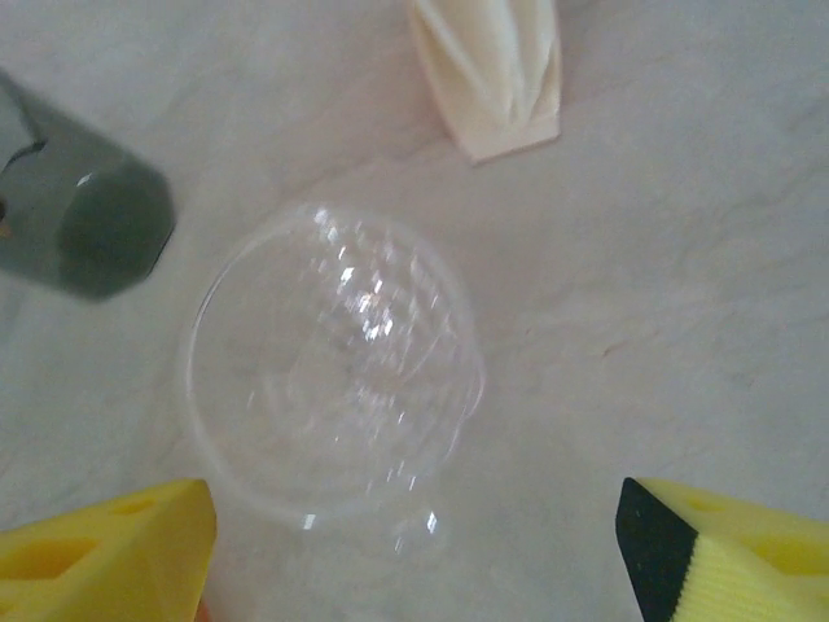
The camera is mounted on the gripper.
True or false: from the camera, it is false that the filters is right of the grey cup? false
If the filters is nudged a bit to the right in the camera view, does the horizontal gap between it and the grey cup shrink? no
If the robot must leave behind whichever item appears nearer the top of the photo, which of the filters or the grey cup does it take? the grey cup
